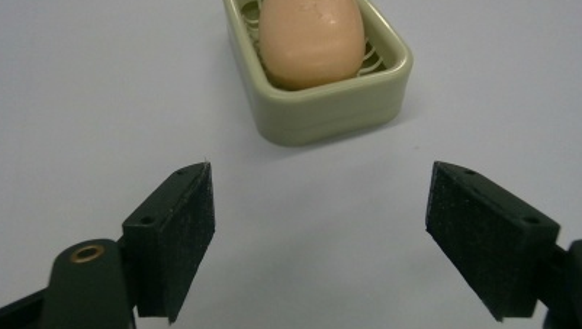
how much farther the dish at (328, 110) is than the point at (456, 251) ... 70 millimetres
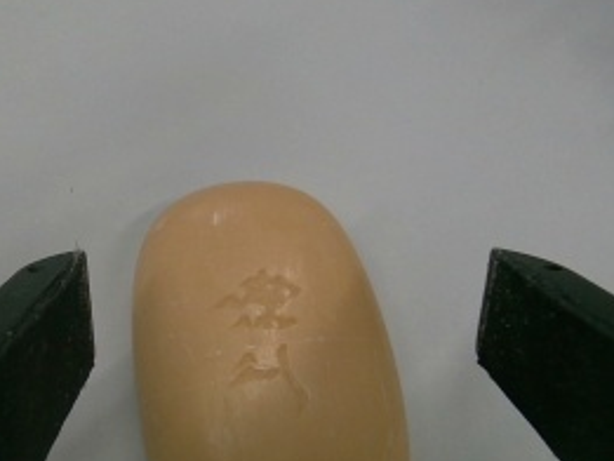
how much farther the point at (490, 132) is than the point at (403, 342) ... 41 millimetres
